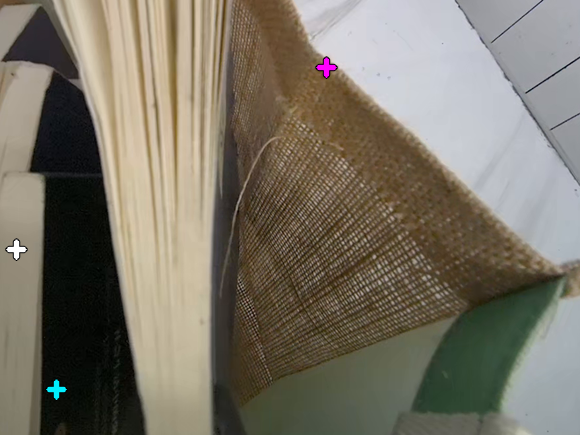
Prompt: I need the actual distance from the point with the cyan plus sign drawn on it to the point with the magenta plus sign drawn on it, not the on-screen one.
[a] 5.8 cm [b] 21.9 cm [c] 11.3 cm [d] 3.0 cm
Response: c

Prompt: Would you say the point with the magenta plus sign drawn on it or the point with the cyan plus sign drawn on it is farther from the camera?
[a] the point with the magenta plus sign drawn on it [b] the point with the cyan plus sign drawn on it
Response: a

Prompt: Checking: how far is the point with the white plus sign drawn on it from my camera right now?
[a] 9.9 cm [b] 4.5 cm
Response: a

